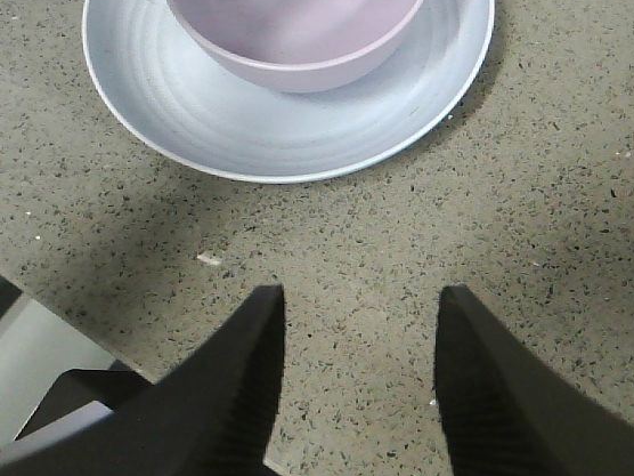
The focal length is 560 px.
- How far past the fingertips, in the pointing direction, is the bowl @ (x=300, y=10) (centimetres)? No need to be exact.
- 25 centimeters
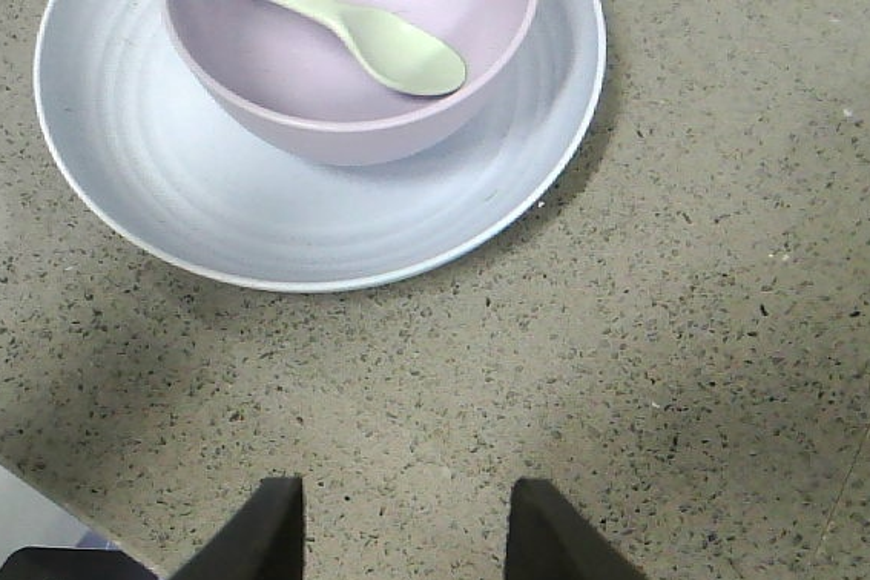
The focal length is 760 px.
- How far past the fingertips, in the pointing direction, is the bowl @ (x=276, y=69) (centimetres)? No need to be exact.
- 24 centimeters
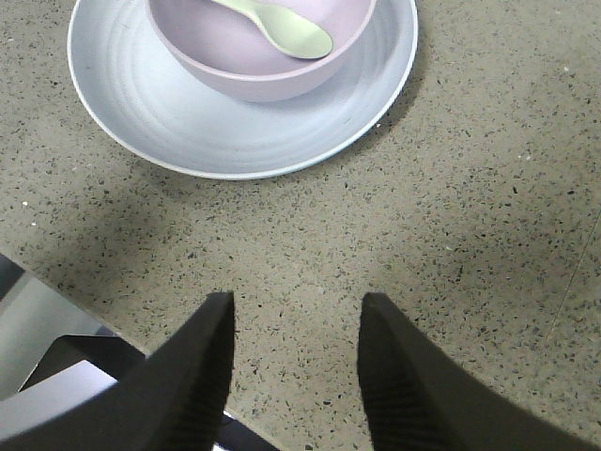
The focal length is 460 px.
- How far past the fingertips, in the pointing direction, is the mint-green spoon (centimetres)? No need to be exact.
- 24 centimeters
